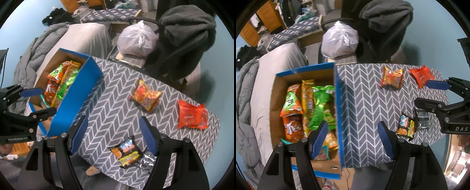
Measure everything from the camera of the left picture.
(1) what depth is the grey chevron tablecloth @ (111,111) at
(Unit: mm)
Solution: 303
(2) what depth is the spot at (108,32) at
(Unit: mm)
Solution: 1075
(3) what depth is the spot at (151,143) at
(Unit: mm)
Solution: 72
